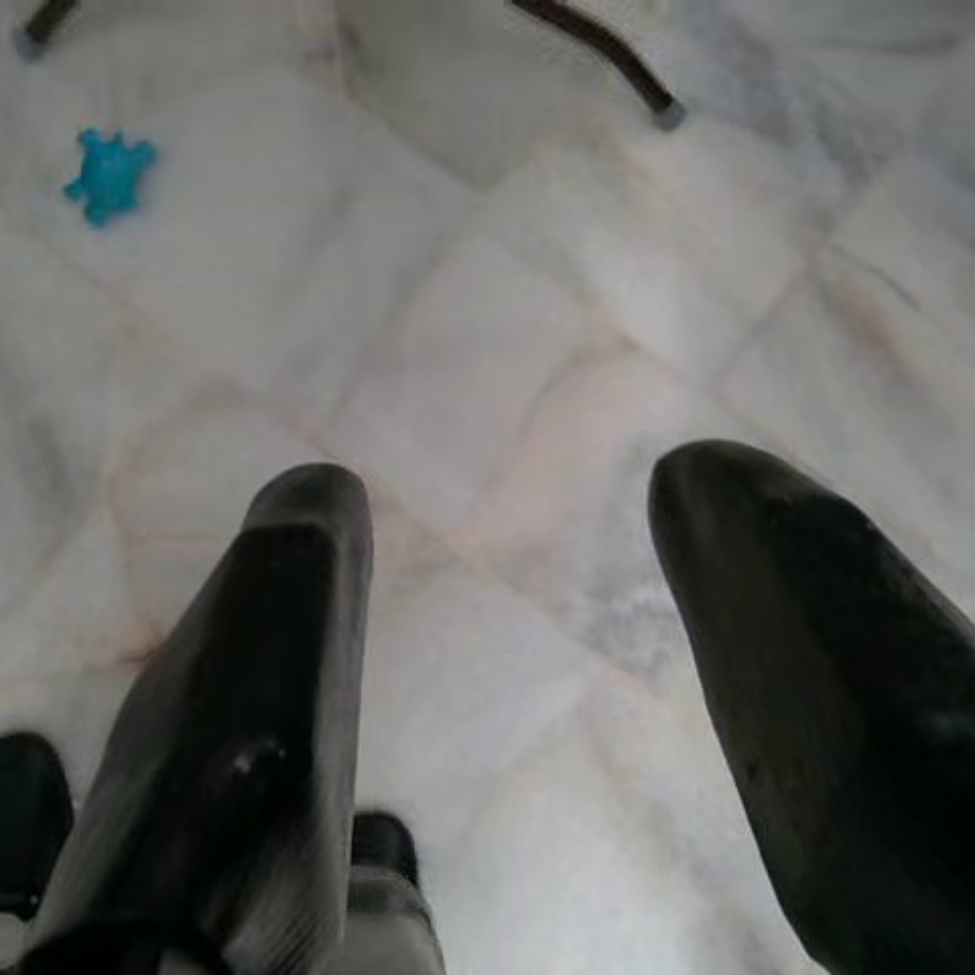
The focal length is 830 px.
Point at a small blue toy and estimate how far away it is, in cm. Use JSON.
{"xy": [114, 163], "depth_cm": 74.3}
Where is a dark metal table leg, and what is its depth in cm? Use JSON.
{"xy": [646, 86], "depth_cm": 79.5}
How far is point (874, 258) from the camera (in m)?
0.82
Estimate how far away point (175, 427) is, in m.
0.70
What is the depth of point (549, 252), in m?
0.78
